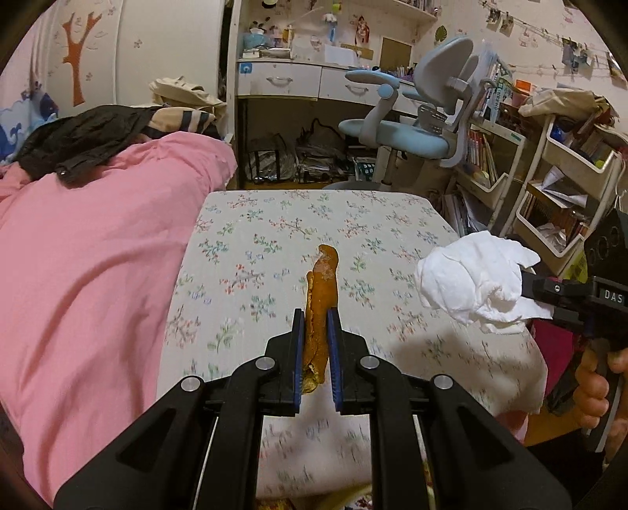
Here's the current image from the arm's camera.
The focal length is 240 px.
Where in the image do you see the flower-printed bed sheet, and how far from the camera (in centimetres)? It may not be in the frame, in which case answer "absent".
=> column 255, row 251, 34 cm
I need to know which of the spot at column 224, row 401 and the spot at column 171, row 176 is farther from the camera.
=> spot at column 171, row 176
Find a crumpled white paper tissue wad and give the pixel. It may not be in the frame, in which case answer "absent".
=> column 475, row 282
